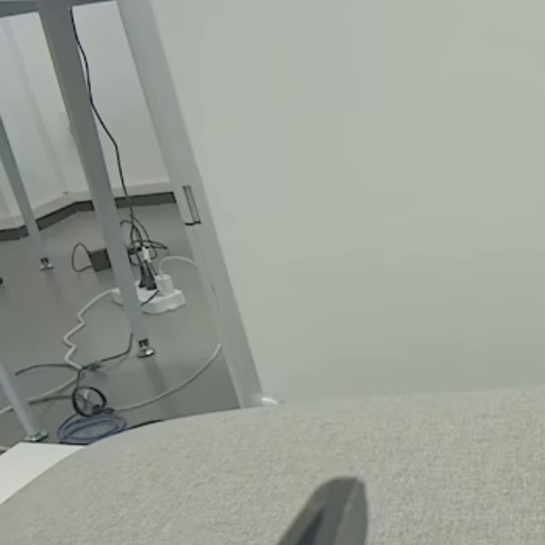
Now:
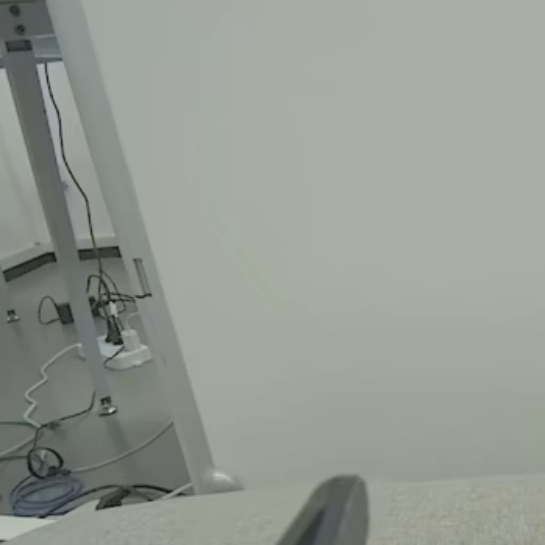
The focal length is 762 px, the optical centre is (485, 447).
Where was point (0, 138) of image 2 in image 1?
[28, 85]
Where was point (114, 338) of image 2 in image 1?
[148, 283]
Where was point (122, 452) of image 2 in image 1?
[161, 391]
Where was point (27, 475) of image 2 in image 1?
[72, 413]
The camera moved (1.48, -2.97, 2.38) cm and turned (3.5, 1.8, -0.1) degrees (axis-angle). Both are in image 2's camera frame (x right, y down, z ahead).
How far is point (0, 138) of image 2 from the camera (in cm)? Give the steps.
In image 1: (28, 85)
Lens distortion: too large to triangulate
Estimated depth ≈ 250.6 cm
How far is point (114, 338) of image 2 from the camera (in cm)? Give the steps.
In image 1: (148, 283)
Lens distortion: small
Corrected for the turn = (148, 283) rotated by (-3.5, -1.8, 0.1) degrees = (123, 329)
Shift in x = 123 − 114 = 9 px, too small to triangulate
Estimated depth ≈ 200.4 cm
